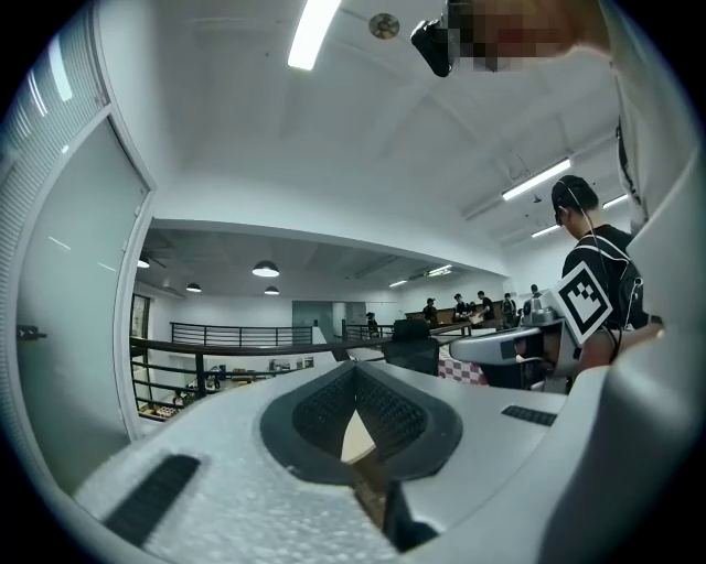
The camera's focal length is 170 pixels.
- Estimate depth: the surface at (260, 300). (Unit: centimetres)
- about 654.6 cm
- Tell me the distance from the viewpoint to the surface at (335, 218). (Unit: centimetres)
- about 197.1 cm
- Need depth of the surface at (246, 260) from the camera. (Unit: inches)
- about 218.7 in
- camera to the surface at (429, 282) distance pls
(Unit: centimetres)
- about 714.0 cm
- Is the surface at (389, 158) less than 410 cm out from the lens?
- yes
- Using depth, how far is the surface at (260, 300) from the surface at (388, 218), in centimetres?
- about 638.8 cm
